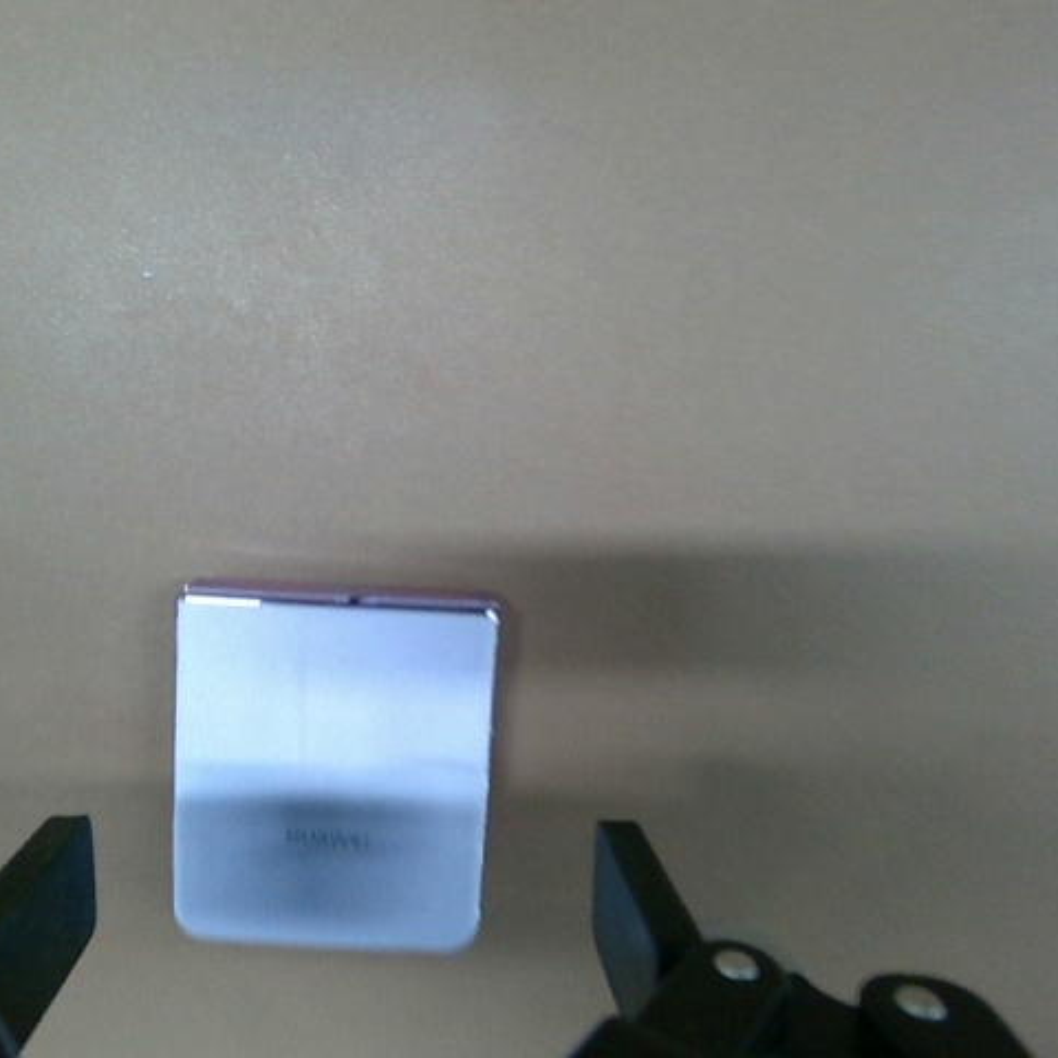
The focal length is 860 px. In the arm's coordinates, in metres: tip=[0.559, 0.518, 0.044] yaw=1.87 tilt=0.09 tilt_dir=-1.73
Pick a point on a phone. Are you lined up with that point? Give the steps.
Phone: pixel (331, 726)
Spot straight below the gripper: (373, 777)
Error right in the picture ~ -0.010 m
Error up in the picture ~ 0.012 m
Picture right, in the arm's axes = (cos(yaw), sin(yaw)) = (cos(1.87), sin(1.87)) = (-0.295, 0.956)
Picture up, in the arm's axes = (-sin(yaw), cos(yaw)) = (-0.956, -0.295)
Move = error right * picture right + error up * picture up = -0.010 * (-0.295, 0.956) + 0.012 * (-0.956, -0.295) = (-0.009, -0.013) m
New position = tip + move = (0.559, 0.518) + (-0.009, -0.013) = (0.550, 0.505) m
Length of the move = sqrt((-0.009)**2 + (-0.013)**2) = 0.016 m
Lined up (within 0.02 m)? 0.016 < 0.02, so yes
